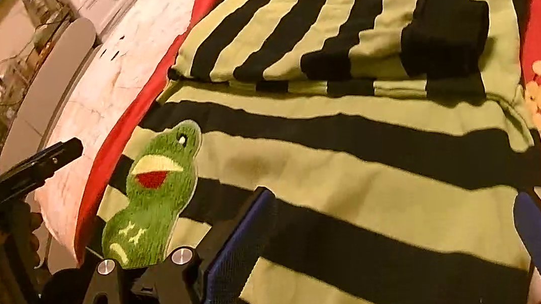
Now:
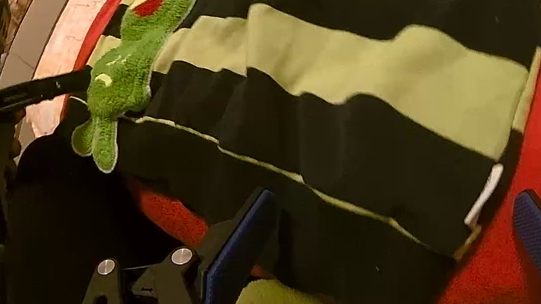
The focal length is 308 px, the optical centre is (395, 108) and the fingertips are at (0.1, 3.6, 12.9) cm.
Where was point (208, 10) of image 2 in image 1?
[210, 211]
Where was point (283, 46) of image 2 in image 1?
[288, 302]
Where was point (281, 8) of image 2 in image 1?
[281, 259]
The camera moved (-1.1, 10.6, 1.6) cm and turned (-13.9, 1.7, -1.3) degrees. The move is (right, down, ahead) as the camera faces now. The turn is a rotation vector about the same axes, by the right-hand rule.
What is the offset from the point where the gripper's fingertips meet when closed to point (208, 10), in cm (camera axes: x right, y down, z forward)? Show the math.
Same point in image 1: (210, 211)
Lens distortion: too large to triangulate
Depth ≈ 20.0 cm
Right of the camera ≈ -14.6 cm
Down from the camera ≈ -7.7 cm
From the fingertips = (right, down, depth) - fingertips = (-14.6, -7.7, 20.0) - (0.1, 3.6, 12.9) = (-14.7, -11.3, 7.1) cm
Between the fingers? no
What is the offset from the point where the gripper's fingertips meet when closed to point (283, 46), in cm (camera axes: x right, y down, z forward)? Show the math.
Same point in image 1: (288, 302)
Lens distortion: too large to triangulate
Depth ≈ 15.1 cm
Right of the camera ≈ -5.8 cm
Down from the camera ≈ -3.2 cm
From the fingertips = (right, down, depth) - fingertips = (-5.8, -3.2, 15.1) - (0.1, 3.6, 12.9) = (-5.9, -6.8, 2.2) cm
Between the fingers? no
